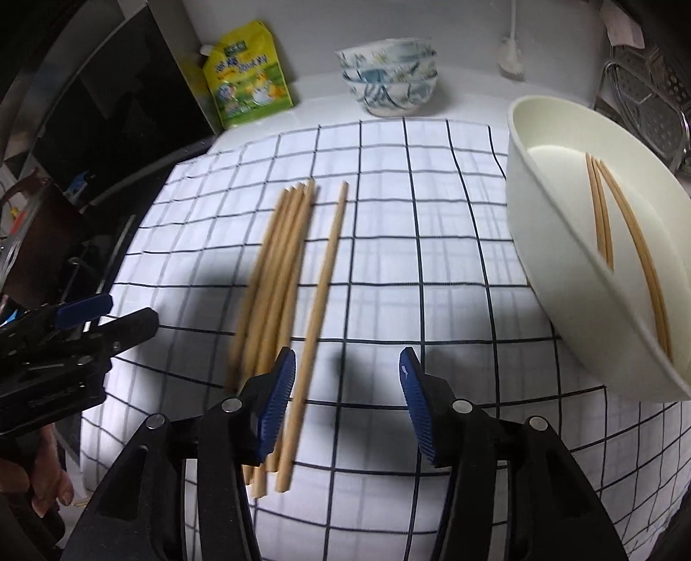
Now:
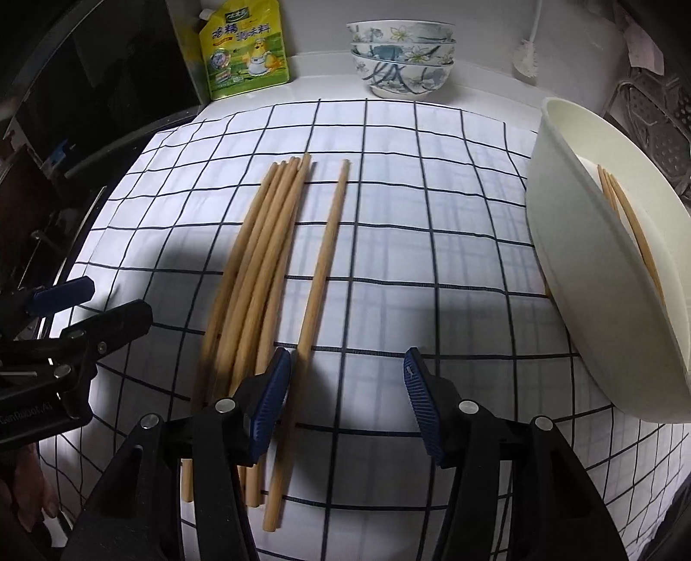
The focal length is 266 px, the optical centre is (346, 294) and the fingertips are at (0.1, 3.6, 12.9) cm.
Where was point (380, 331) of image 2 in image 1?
[374, 325]
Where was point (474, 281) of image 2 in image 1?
[457, 278]
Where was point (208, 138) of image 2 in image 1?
[225, 169]
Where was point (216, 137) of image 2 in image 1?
[231, 167]
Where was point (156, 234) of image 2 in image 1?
[189, 257]
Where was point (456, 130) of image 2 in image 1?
[443, 141]
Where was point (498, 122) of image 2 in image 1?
[483, 127]
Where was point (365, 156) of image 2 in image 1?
[361, 176]
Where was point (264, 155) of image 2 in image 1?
[276, 182]
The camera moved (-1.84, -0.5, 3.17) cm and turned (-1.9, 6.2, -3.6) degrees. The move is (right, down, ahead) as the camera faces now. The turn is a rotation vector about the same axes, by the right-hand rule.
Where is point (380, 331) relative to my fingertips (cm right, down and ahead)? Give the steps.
Match in image 1: (374, 325)
Lens distortion: small
Corrected for the turn = (374, 325) rotated by (1.9, -6.2, 3.6) degrees = (343, 317)
Parallax in x = 343 - 380 = -37 px
Pixels from centre = 343 - 346 = -3 px
Depth = (focal length · move right - pixels from centre · move ahead) / parallax = (266 · (-1.84) - (-3) · 3.17) / (-37) = (-489.44 - (-9.51)) / (-37) = -479.93 / (-37) = 13.0 cm
Right of the camera = (x - centre x) · depth / focal length = (380 - 346) · 13.0 / 266 = 1.7 cm
Down from the camera = (y - centre y) · depth / focal length = (331 - 294) · 13.0 / 266 = 1.8 cm
From the fingertips = (right, down, depth) - fingertips = (1.7, 1.8, 13.0) - (0.1, 3.6, 12.9) = (1.6, -1.8, 0.1) cm
Would the fingertips close on that exact spot? maybe
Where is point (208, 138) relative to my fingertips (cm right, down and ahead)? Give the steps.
Match in image 1: (225, 169)
Lens distortion: too large to triangulate
Estimated depth ≈ 21.2 cm
Right of the camera ≈ -14.2 cm
Down from the camera ≈ -16.1 cm
From the fingertips = (right, down, depth) - fingertips = (-14.2, -16.1, 21.2) - (0.1, 3.6, 12.9) = (-14.3, -19.7, 8.3) cm
Would the fingertips close on that exact spot? no
